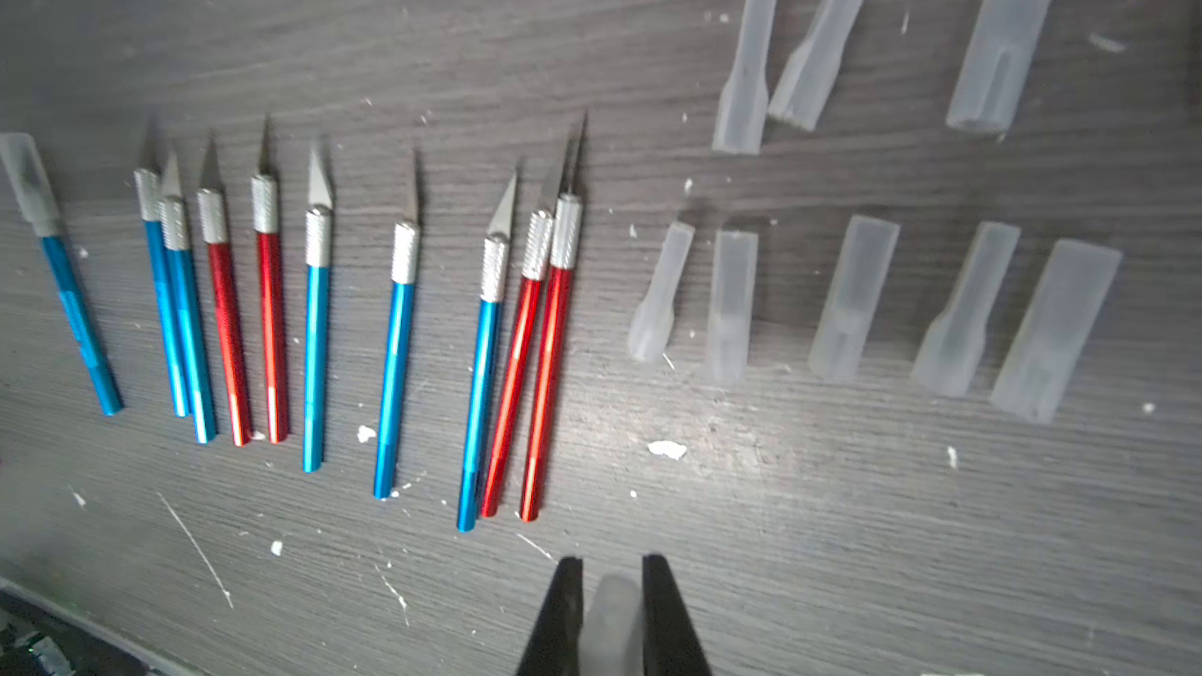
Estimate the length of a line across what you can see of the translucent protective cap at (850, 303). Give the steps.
Real size ≈ 4.4 cm
Edge pixels: (828, 379), (876, 218)
Size in the image = √((876 − 828)² + (379 − 218)²) = 168 px
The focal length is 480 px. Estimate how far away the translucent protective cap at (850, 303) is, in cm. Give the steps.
Depth = focal length × real size / size in the image = 480 × 4.4 / 168 = 12.6 cm
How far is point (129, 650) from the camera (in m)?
0.364
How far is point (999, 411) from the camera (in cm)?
12.7
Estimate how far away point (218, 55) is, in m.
0.195
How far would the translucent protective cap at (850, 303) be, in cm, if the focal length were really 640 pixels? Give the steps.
Depth = focal length × real size / size in the image = 640 × 4.4 / 168 = 16.8 cm
